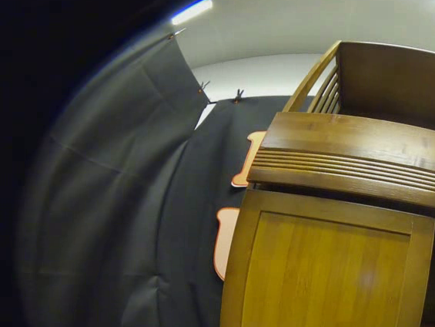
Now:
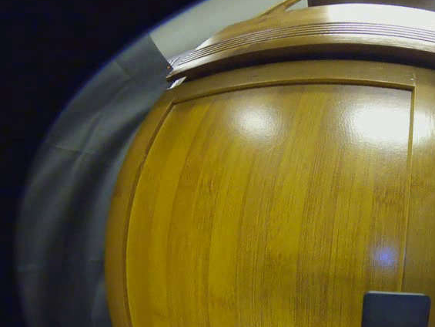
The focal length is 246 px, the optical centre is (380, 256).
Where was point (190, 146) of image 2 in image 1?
[286, 254]
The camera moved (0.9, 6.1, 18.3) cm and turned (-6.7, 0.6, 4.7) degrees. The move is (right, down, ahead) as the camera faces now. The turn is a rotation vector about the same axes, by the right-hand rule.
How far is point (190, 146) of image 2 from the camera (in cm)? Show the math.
Same point in image 1: (286, 254)
Lens distortion: too large to triangulate
Depth by eye ~ 12.0 cm
